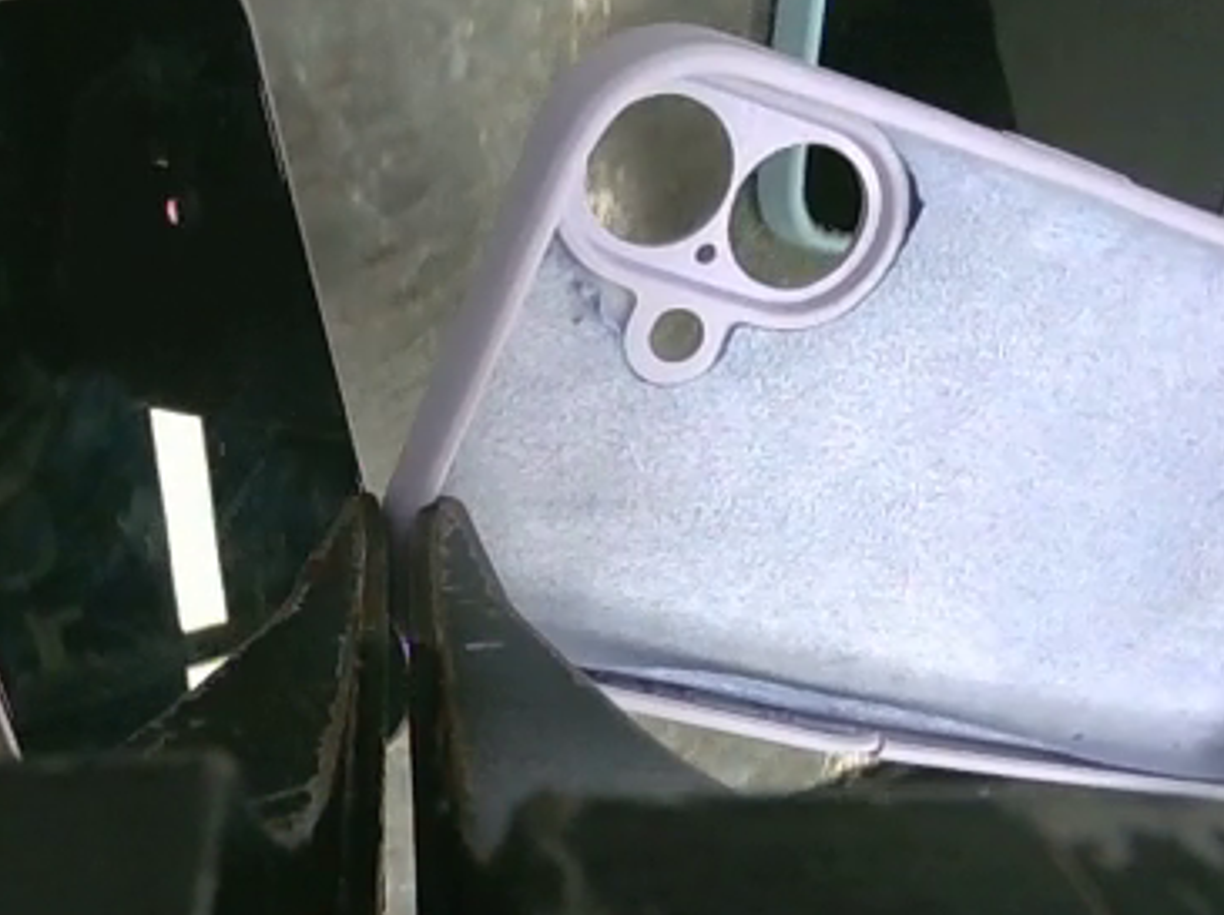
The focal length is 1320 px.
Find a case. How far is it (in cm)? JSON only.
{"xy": [1044, 494], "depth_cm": 17.4}
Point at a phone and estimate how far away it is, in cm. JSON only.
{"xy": [45, 175], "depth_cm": 19.9}
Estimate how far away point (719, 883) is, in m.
0.033
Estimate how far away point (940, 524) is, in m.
0.171
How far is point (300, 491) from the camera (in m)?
0.230
